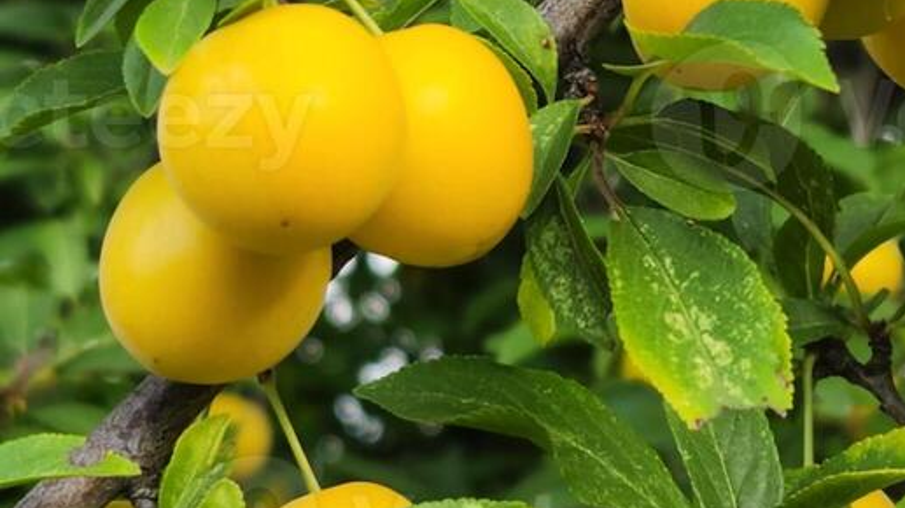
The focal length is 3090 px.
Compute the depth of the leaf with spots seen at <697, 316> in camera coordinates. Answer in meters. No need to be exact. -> approx. 0.40 meters
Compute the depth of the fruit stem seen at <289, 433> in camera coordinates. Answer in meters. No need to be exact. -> approx. 0.40 meters
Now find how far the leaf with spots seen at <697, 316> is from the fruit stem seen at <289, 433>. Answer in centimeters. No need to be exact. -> approx. 6 centimeters
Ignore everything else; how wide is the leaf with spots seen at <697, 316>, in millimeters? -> approx. 20 millimeters
